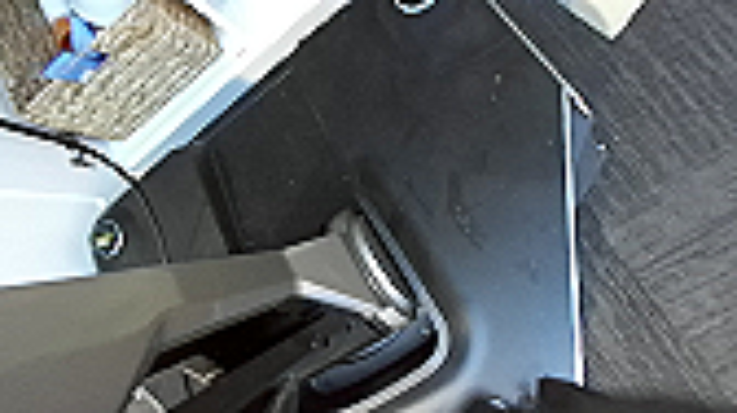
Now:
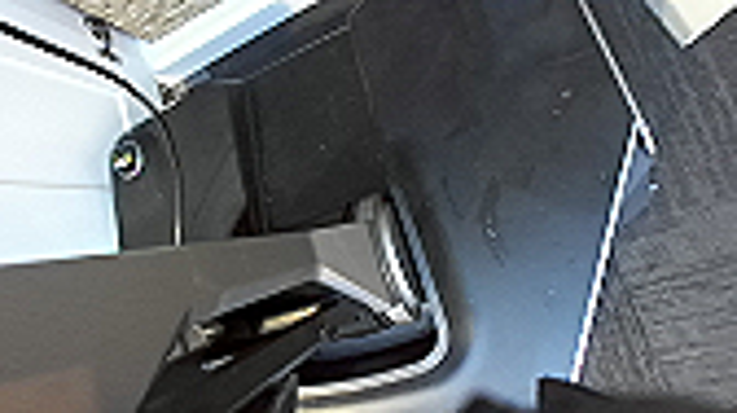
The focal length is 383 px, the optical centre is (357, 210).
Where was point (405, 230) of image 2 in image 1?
[381, 237]
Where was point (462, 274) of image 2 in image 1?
[446, 267]
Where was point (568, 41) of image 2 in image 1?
[486, 35]
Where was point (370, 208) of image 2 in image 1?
[343, 222]
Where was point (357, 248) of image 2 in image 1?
[333, 258]
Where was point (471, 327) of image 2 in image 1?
[466, 315]
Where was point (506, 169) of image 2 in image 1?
[462, 159]
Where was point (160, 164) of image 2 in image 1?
[140, 236]
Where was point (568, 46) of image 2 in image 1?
[487, 38]
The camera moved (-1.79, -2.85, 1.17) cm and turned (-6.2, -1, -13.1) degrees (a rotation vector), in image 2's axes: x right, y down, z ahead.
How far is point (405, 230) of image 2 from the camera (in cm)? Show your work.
Match in image 1: (381, 237)
Lens distortion: small
Without the rotation = (381, 237) rotated by (6.2, 1, 13.1) degrees = (386, 201)
Disparity in y = 201 - 230 = -29 px
Pixels from centre = 201 - 210 = -9 px
Depth = (focal length · move down - pixels from centre · move ahead) / disparity = (383 · (-2.85) - (-9) · 1.17) / (-29) = (-1091.55 - (-10.53)) / (-29) = -1081.02 / (-29) = 37.3 cm
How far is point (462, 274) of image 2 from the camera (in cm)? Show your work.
Match in image 1: (446, 267)
Lens distortion: small
Without the rotation = (446, 267) rotated by (6.2, 1, 13.1) degrees = (441, 245)
Disparity in y = 245 - 274 = -29 px
Pixels from centre = 245 - 210 = 35 px
Depth = (focal length · move down - pixels from centre · move ahead) / disparity = (383 · (-2.85) - 35 · 1.17) / (-29) = (-1091.55 - 40.95) / (-29) = -1132.5 / (-29) = 39.1 cm
